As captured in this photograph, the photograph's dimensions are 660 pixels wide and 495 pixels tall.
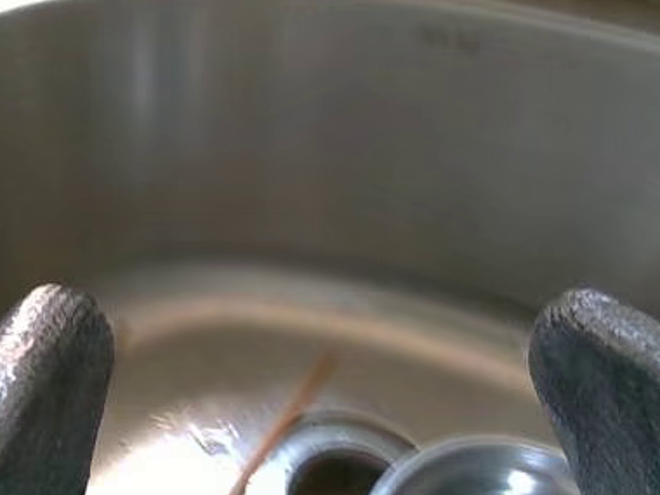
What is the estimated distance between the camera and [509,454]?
13.78 inches

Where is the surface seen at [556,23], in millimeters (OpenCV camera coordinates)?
(105, -104, 341)

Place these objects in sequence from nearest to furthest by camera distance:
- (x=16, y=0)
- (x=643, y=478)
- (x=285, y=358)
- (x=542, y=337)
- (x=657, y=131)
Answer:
(x=643, y=478)
(x=542, y=337)
(x=16, y=0)
(x=657, y=131)
(x=285, y=358)

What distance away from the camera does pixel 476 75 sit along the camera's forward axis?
359 millimetres

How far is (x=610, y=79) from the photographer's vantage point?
34.6cm

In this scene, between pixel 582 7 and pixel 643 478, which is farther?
pixel 582 7

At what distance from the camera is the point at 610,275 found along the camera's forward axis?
1.283 feet

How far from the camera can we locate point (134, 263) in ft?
1.31

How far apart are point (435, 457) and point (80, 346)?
11.06 inches

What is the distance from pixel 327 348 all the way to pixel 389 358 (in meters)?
0.04

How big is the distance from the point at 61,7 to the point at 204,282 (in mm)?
178

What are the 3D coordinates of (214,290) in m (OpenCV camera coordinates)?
(-0.070, 0.026, 0.424)

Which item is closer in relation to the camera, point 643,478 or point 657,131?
point 643,478

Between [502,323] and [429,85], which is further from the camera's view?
[502,323]

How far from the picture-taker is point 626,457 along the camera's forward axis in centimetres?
8.3

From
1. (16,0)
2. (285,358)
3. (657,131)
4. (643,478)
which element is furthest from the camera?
(285,358)

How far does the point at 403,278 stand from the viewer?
1.425 feet

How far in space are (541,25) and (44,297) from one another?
12.18 inches

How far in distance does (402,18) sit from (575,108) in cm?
9.5

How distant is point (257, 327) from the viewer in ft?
1.39

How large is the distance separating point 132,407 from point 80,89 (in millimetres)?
173

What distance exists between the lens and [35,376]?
7.0cm

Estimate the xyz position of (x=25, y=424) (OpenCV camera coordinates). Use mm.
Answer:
(-29, 17, 65)
